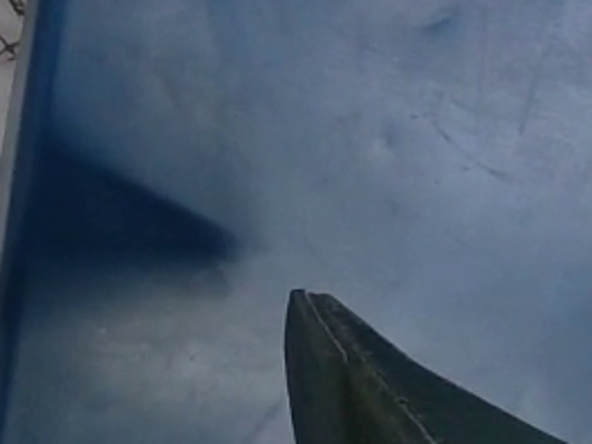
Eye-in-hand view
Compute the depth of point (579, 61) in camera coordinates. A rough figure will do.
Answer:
~17 centimeters
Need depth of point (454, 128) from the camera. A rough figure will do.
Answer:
~17 centimeters
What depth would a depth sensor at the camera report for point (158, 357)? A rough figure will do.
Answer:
~16 centimeters
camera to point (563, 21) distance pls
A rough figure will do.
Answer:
~17 centimeters
